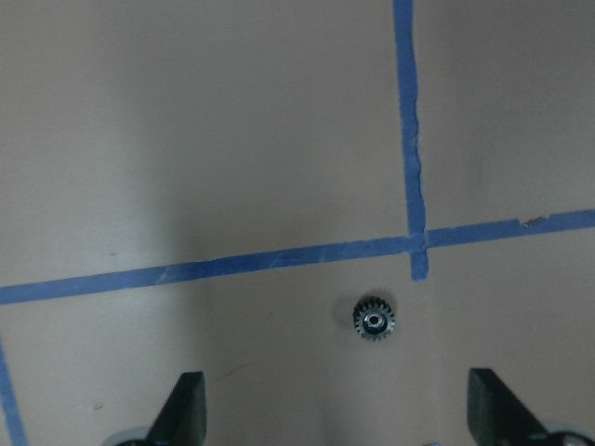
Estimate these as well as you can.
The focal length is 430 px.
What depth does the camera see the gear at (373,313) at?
The depth is 23.0 cm.
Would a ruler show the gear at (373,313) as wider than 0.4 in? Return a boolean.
True
